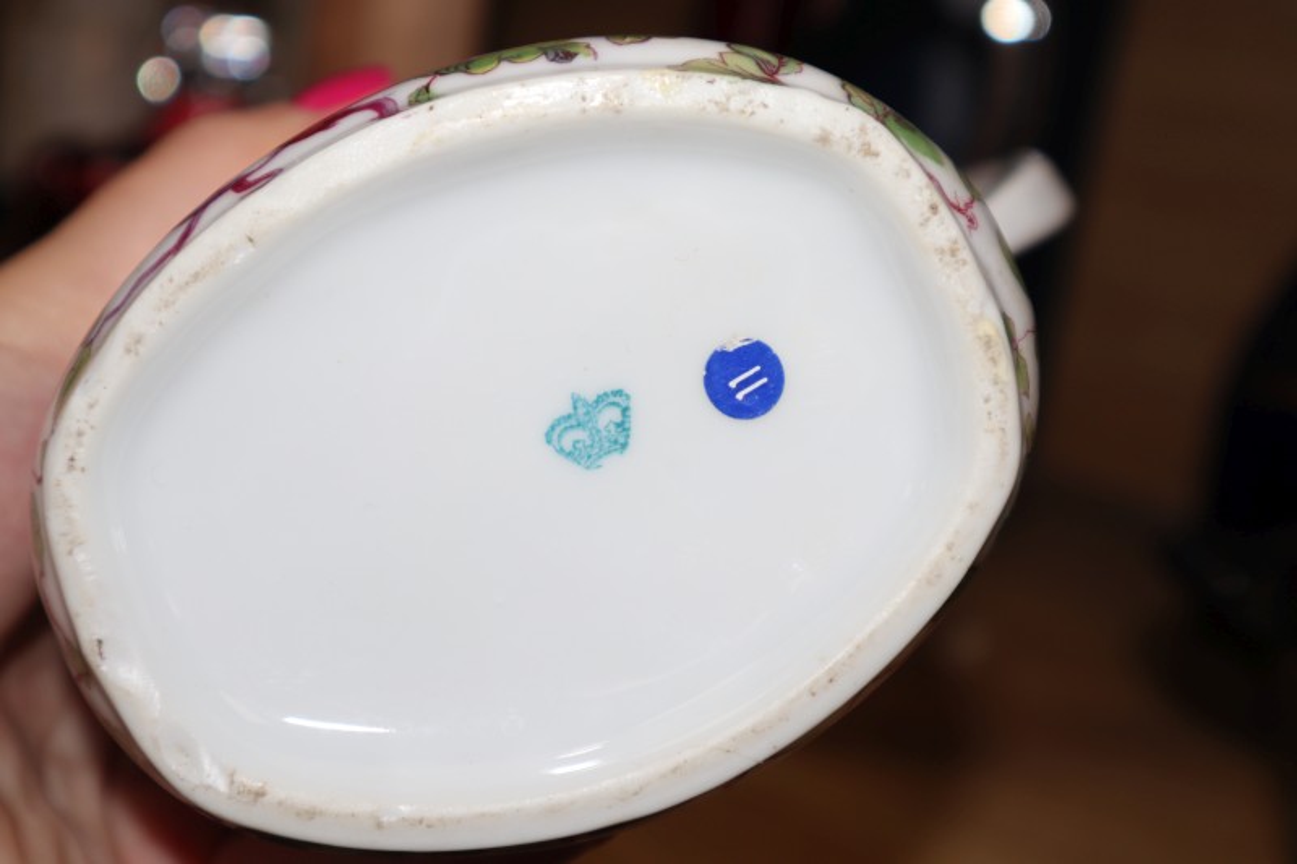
In three-dimensional space, how far apart are the point at [696, 161] and the porcelain vessel at [537, 443], in mm? -> about 36 millimetres
distance from camera to the point at [767, 80], in mm? -> about 225 millimetres
What's the as-the-crow-flies distance from the point at [772, 177] to the point at [767, 80], in mm? -> about 11 millimetres
Under 400 millimetres from the camera, the point at [684, 641]? -> yes
depth from camera for the porcelain vessel
(in mm) -> about 232 millimetres
depth of the point at [772, 177]
(in mm) -> about 230 millimetres
Work out how far the point at [696, 161] is from the camera's viewpoint. (in mm) -> about 229 millimetres
